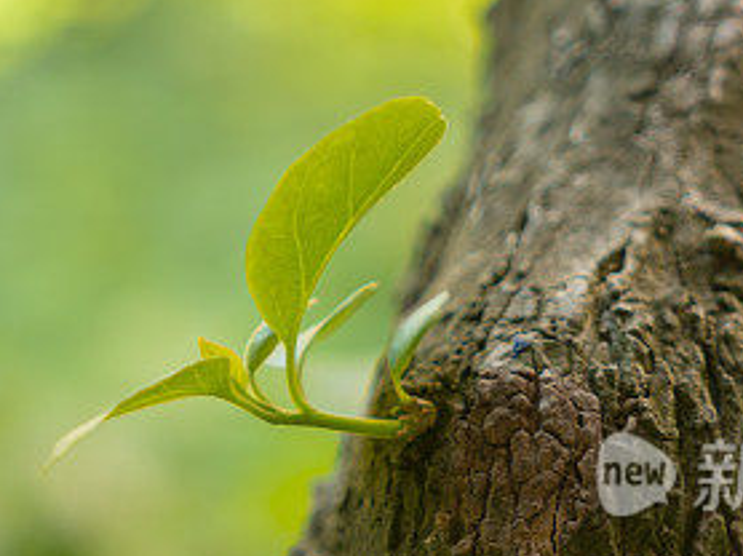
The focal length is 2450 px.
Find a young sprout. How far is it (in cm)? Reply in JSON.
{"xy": [298, 279], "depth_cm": 26.0}
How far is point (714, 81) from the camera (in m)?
0.289
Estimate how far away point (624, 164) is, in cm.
28.6
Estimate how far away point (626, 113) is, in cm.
29.1
